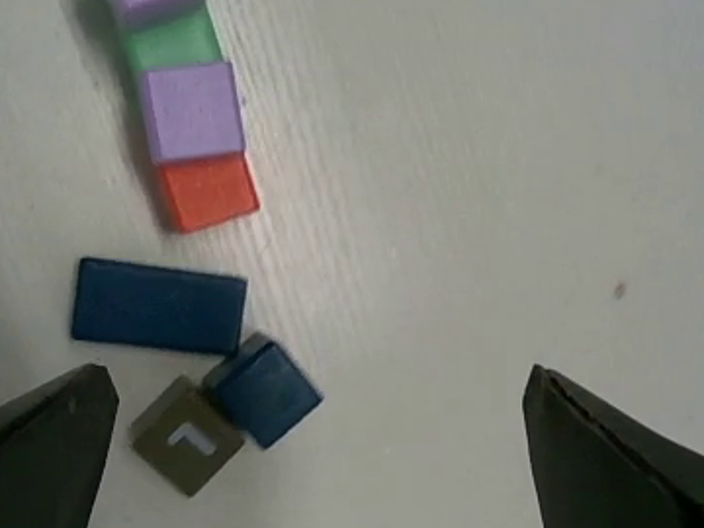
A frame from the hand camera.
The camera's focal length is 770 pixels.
Best lateral move for the gripper to line up with the red-orange cube at (208, 192): left.
The direction the green brick at (186, 40) must move sideways to be horizontally centred in the image is right.
From the camera's view, the blue brick at (130, 304) is located, with respect to the hand, on the left.
Toward the blue brick at (130, 304), the green brick at (186, 40) must move in the image in this vertical direction: down.
the on-screen vertical direction for getting the red-orange cube at (208, 192) to the blue brick at (130, 304) is down
